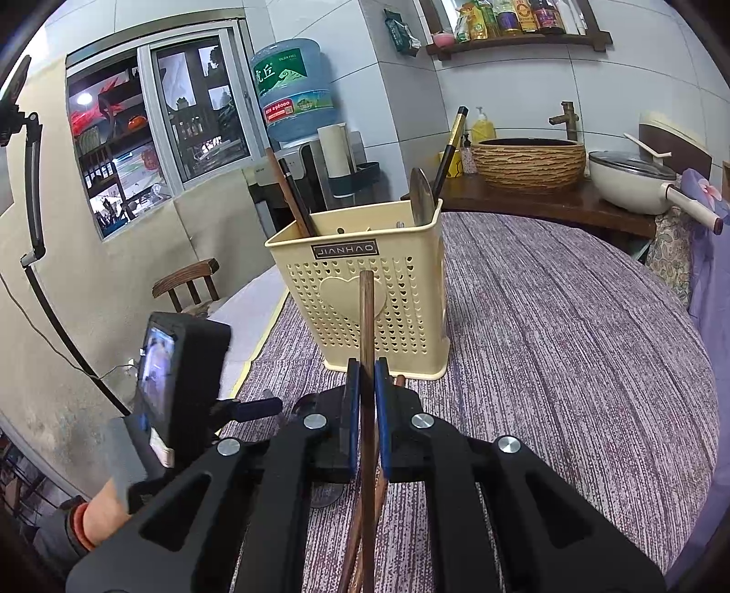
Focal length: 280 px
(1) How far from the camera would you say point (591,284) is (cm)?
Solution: 29.8 centimetres.
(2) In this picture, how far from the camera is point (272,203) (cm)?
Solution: 99.4 centimetres.
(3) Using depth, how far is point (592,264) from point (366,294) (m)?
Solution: 0.401 metres.
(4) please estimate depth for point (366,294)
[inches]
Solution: 5.8 inches.
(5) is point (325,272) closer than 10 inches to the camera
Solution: Yes.
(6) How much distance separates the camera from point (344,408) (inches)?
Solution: 3.4 inches.
